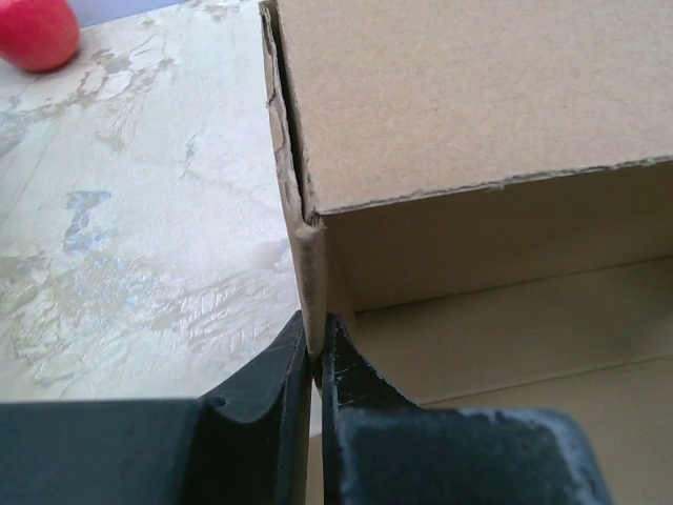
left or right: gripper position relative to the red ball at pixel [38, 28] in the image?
right
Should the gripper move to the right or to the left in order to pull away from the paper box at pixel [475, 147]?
left
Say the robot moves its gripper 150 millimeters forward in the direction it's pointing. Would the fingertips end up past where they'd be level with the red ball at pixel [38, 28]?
no
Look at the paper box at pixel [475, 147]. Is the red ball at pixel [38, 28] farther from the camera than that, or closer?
farther
